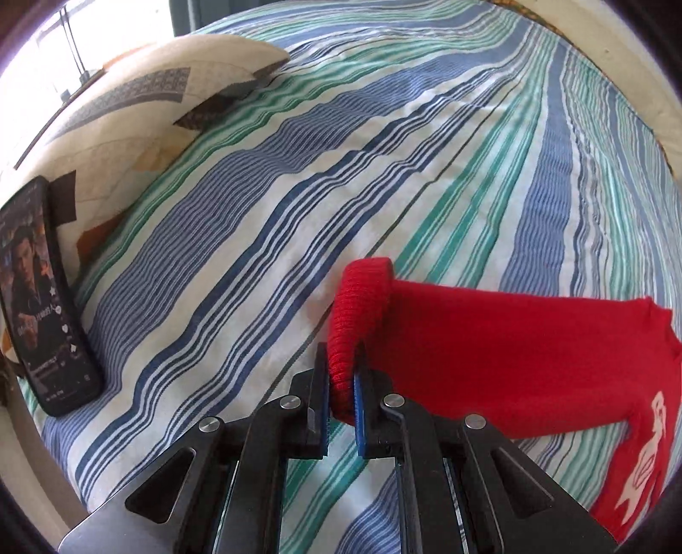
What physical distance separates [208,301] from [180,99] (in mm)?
154

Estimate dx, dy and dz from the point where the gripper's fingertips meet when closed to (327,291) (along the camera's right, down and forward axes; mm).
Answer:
(-5, -29, 1)

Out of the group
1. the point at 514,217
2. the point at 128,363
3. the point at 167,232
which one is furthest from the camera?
the point at 514,217

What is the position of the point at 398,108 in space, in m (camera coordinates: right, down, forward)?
(0.057, -0.161, 0.204)

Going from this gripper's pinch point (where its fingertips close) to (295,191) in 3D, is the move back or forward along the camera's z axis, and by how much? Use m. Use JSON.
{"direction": "forward", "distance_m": 0.023}

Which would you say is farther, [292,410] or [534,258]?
[534,258]

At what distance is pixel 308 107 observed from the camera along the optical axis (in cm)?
19.3

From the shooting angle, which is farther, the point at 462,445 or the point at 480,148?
the point at 480,148

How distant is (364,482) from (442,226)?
15.2 centimetres

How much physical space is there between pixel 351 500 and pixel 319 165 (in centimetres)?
19.8

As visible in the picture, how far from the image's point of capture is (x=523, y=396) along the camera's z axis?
3.84 inches

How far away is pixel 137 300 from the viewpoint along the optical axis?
0.405ft

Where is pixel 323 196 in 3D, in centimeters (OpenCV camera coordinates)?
(-0.9, -5.0, 15.3)

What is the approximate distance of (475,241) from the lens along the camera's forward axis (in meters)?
0.15

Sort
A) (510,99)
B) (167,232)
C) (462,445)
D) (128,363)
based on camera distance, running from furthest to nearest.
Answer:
(510,99), (167,232), (128,363), (462,445)

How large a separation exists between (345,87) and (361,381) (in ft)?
0.86

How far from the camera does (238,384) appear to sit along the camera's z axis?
0.374 feet

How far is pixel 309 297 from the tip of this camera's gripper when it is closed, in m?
0.03

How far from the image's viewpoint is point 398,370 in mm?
112

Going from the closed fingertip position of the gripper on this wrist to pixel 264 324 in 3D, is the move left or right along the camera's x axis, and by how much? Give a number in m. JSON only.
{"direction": "left", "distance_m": 0.036}

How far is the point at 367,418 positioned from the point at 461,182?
7.02 inches

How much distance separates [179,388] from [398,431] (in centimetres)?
10.7

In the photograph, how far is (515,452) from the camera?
0.05 m

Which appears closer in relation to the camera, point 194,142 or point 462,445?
point 462,445

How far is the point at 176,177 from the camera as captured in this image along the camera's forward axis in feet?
0.51

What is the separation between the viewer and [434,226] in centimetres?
15.2

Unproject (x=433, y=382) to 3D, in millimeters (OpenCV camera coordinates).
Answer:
(45, 48, 110)
